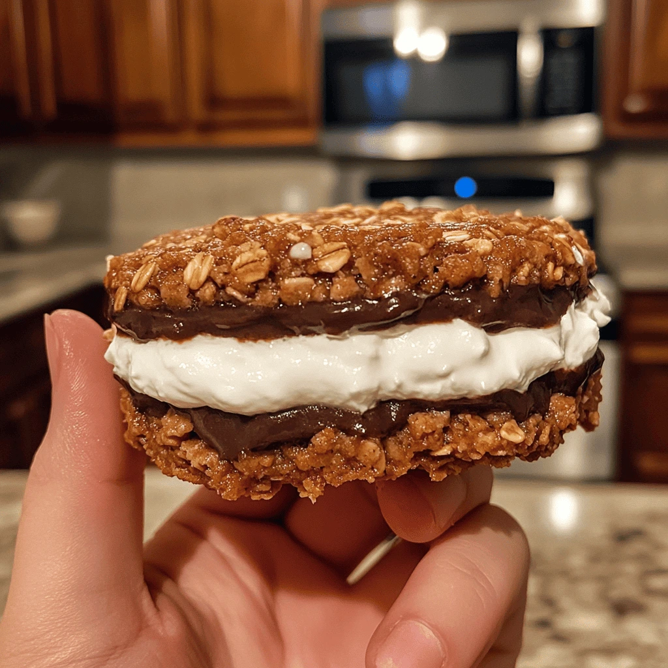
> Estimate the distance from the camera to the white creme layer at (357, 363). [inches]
around 7.3 in
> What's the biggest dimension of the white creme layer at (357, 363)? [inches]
around 3.3 in
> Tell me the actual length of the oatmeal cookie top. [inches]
around 3.3 in
